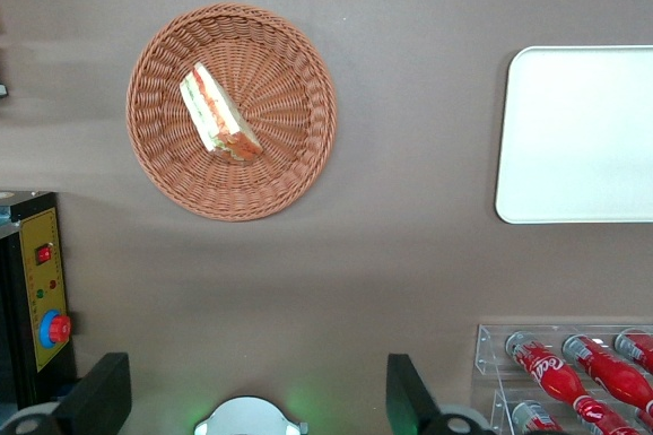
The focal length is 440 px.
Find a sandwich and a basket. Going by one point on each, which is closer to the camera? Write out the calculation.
Sandwich: at (227, 136), depth ≈ 54.0 cm
Basket: at (270, 68), depth ≈ 62.9 cm
Comparison: 54.0 < 62.9
Answer: sandwich
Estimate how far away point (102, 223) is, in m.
0.701
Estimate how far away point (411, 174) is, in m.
0.682
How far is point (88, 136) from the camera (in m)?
0.668
